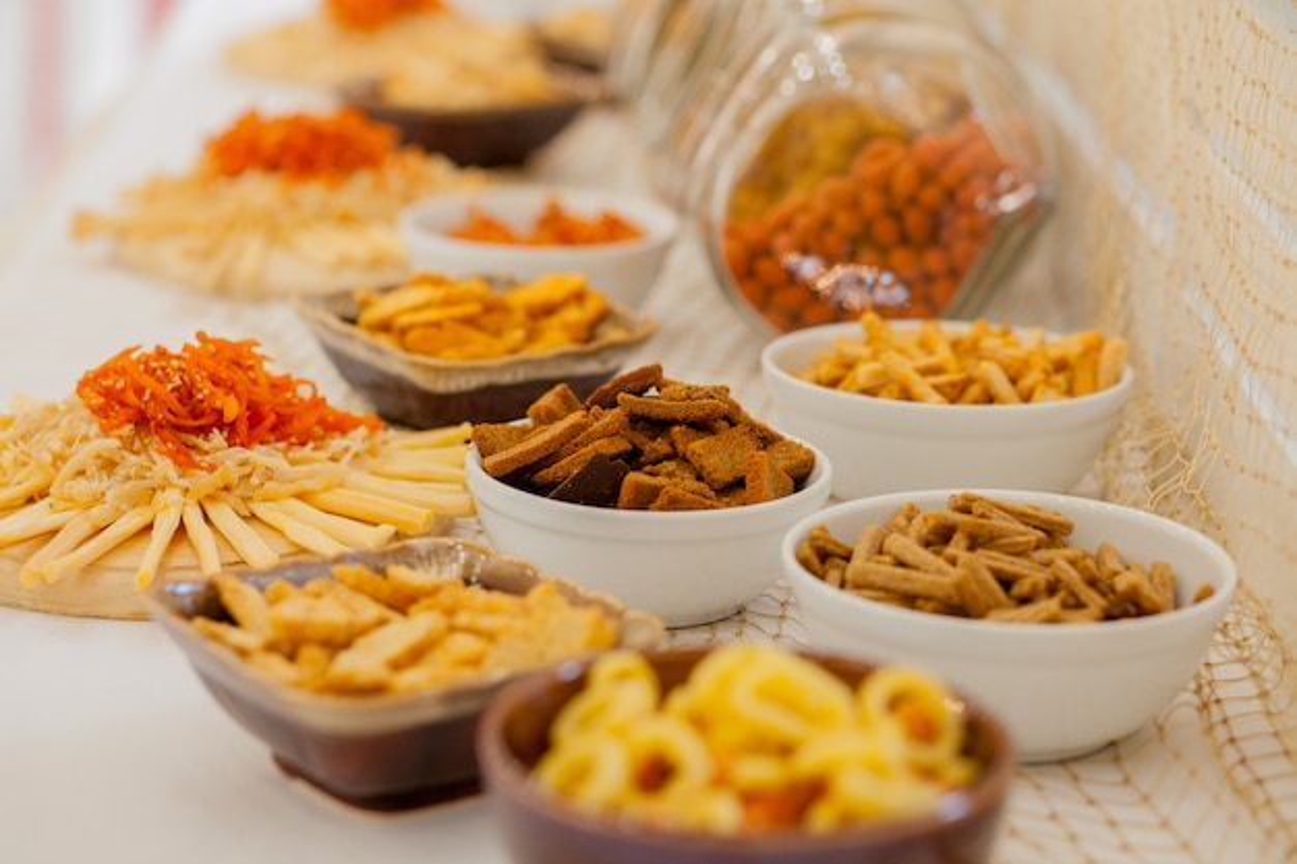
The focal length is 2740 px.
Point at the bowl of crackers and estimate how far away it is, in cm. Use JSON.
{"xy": [382, 657], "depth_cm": 83.0}
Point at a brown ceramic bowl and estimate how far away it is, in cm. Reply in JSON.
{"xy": [365, 724], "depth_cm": 79.9}
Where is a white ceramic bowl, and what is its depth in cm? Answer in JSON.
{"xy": [1036, 655], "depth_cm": 84.2}
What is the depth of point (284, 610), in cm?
85.0
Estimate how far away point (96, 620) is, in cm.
99.1
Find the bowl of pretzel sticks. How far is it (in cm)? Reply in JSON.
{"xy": [1018, 601], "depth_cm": 88.5}
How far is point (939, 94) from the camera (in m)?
1.324
